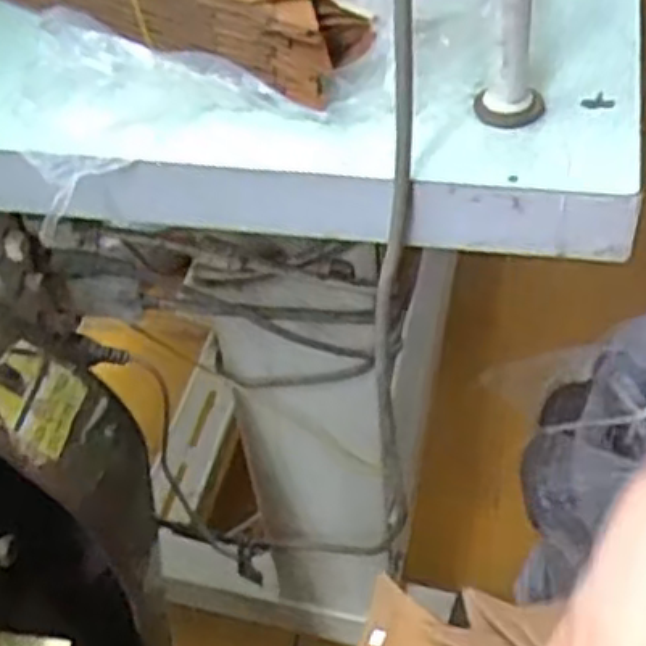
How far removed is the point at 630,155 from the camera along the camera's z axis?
0.41m

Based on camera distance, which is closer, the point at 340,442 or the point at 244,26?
the point at 244,26

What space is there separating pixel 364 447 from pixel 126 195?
35.1 cm

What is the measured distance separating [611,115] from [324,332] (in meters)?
0.25

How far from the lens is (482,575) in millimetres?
1175

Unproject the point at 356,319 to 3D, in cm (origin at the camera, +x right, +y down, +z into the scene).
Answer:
(2.1, -0.2, 61.5)

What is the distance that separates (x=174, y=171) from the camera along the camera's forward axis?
1.416 feet

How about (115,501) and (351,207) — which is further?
(115,501)

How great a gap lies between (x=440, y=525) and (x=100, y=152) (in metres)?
0.82

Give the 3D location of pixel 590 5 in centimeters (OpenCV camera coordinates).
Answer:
(12.9, -15.3, 48.0)

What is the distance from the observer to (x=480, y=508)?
116.1cm

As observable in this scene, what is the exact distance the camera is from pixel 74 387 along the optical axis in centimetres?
51.7

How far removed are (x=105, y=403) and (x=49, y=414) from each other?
1.61 inches

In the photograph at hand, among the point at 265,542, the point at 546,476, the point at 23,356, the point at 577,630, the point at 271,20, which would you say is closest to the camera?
the point at 577,630

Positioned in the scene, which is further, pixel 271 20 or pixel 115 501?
pixel 115 501

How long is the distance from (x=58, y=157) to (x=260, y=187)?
0.298 feet

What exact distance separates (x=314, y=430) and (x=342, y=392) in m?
0.06

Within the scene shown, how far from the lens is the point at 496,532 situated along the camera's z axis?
1165mm

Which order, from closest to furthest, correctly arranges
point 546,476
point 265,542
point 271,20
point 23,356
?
point 271,20, point 23,356, point 265,542, point 546,476

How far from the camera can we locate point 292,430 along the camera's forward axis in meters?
0.74

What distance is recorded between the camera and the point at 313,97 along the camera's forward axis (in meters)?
0.44

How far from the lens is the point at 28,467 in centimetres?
48.3

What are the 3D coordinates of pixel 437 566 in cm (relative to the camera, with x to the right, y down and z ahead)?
(13.3, 28.4, 116.4)
